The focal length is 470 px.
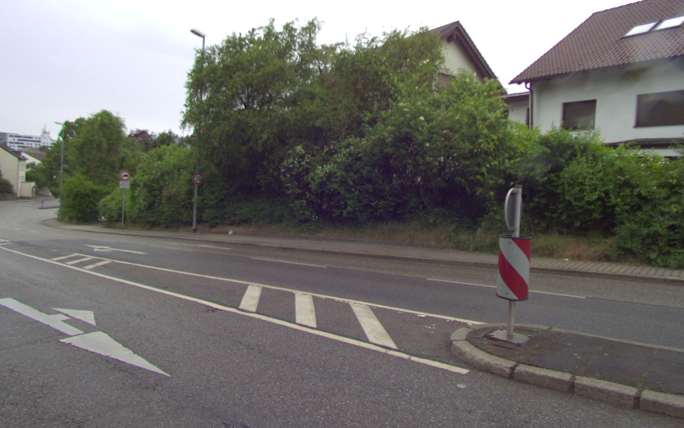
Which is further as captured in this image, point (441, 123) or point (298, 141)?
point (298, 141)

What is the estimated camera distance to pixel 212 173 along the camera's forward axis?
2409cm

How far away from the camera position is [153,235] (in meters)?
23.7

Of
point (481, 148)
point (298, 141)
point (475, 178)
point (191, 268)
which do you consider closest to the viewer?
point (191, 268)

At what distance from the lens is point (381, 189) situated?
17251 mm

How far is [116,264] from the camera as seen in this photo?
1103 cm

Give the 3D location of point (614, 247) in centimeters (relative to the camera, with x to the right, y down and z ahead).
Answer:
(691, 82, 1205)

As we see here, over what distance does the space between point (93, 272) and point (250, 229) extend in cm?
1209

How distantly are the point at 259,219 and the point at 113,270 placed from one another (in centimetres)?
1183

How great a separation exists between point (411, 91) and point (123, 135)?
38086mm

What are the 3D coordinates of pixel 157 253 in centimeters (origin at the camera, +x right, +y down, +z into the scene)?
(-561, 115, 1413)

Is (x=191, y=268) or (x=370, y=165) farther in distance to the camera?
(x=370, y=165)

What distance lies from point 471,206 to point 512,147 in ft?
7.69

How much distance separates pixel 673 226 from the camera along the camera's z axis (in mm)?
11502

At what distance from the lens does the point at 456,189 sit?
16.5m

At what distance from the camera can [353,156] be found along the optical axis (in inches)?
681

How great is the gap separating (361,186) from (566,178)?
6.99 m

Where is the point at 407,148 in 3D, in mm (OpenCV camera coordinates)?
(2241, -2192, 15911)

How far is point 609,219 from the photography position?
42.8 feet

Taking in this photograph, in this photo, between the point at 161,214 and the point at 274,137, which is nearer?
the point at 274,137

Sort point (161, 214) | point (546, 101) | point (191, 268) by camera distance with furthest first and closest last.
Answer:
point (161, 214), point (546, 101), point (191, 268)

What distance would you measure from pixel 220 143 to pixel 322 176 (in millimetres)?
5423

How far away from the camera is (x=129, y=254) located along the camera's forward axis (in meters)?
14.0
